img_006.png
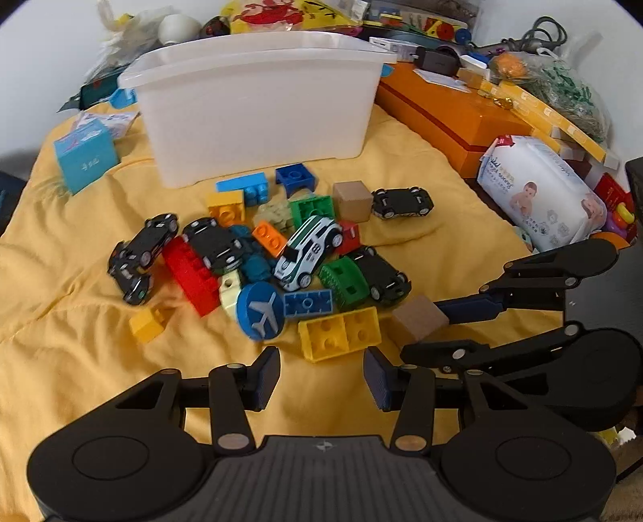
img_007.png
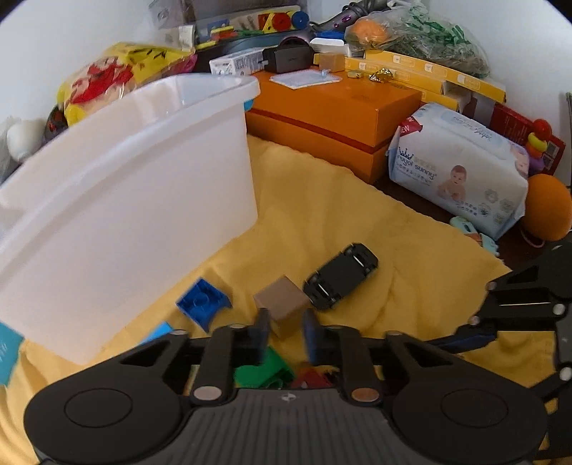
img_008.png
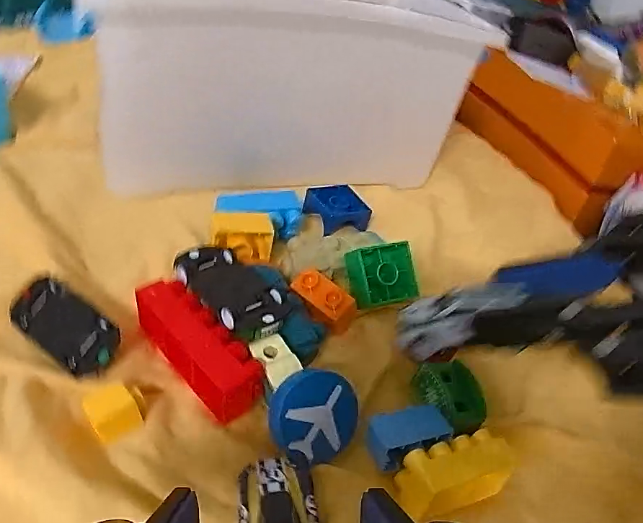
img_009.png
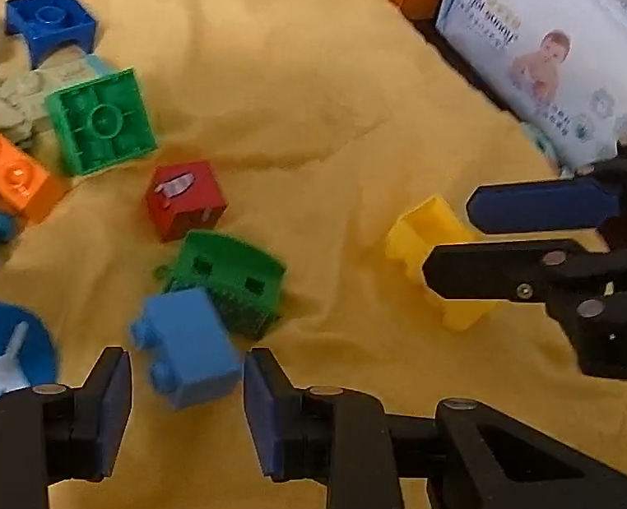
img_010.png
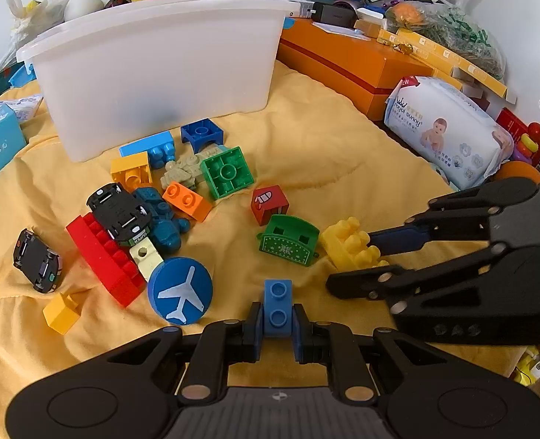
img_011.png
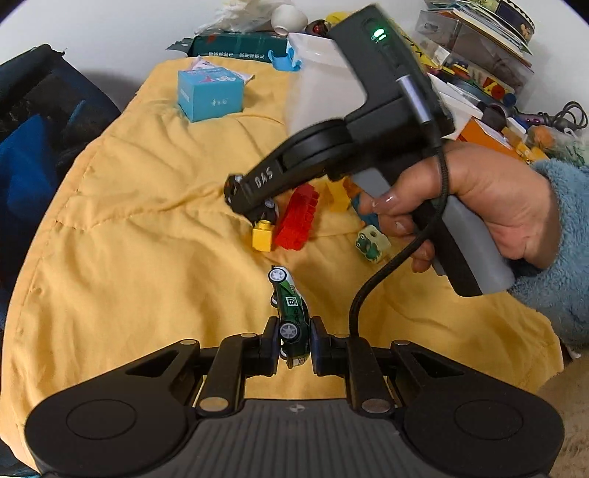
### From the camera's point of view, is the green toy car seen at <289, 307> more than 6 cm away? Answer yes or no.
Yes

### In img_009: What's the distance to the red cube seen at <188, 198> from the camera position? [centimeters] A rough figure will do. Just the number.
20

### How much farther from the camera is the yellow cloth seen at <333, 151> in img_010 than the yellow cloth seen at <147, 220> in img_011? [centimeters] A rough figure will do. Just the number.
5

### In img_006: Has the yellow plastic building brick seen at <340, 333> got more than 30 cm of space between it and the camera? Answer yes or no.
No

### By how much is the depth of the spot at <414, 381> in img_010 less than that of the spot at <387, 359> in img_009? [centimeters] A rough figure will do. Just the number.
15

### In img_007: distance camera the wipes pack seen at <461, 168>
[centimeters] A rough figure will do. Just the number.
21

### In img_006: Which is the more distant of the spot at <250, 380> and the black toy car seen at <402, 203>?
black toy car seen at <402, 203>

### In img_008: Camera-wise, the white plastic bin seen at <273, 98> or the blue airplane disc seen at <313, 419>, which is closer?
blue airplane disc

